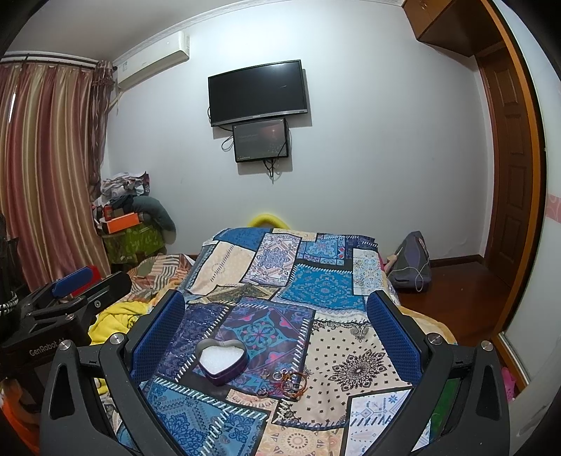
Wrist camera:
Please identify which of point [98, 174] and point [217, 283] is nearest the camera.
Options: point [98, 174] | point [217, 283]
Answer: point [217, 283]
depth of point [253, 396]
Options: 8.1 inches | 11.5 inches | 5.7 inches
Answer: 11.5 inches
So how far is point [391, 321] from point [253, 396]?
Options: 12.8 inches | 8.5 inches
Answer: 12.8 inches
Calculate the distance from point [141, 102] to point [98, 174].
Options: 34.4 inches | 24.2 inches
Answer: 34.4 inches
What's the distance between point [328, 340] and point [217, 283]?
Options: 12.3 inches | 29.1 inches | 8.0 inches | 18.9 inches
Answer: 18.9 inches
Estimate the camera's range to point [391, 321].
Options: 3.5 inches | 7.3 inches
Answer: 3.5 inches
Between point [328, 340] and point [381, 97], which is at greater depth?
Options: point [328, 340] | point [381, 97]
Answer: point [381, 97]
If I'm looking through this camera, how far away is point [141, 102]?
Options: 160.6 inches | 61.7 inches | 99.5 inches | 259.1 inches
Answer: 61.7 inches
